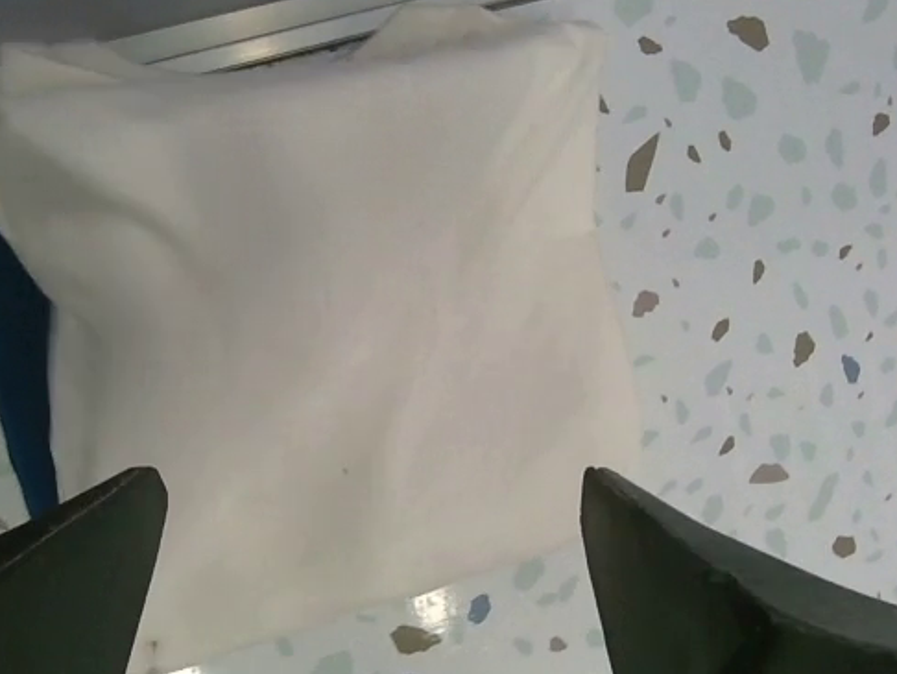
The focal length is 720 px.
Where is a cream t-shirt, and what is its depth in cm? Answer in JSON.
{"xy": [323, 268], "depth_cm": 27.9}
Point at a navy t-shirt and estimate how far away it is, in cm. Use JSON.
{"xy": [0, 342], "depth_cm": 25.6}
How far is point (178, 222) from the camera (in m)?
0.253
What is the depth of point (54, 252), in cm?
24.9
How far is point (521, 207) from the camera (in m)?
0.318
